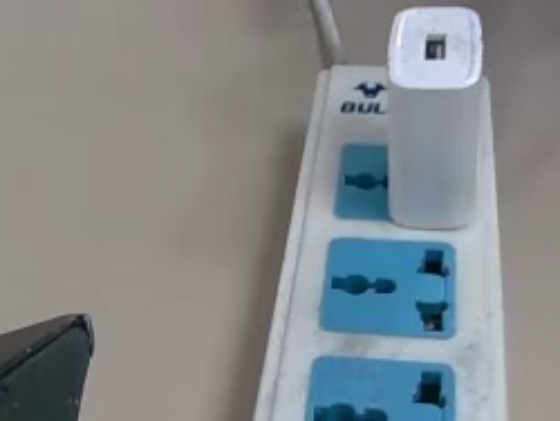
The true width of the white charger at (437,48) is 2.3 cm.
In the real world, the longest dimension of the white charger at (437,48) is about 5.8 cm.
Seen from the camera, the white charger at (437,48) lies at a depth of 22.7 cm.
